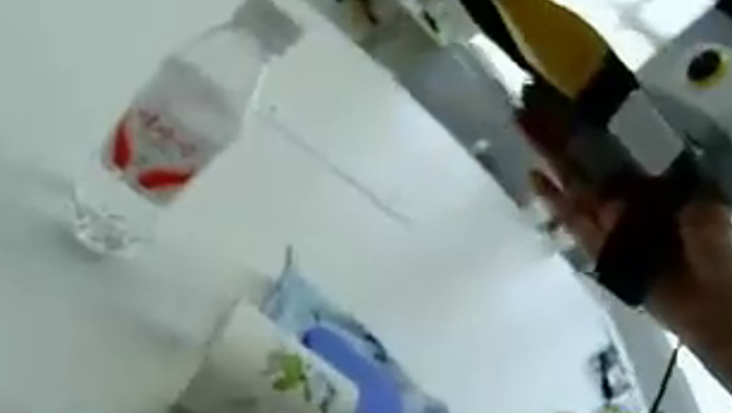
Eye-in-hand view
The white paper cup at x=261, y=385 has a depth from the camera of 229 millimeters.
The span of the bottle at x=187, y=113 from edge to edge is 48 millimeters.
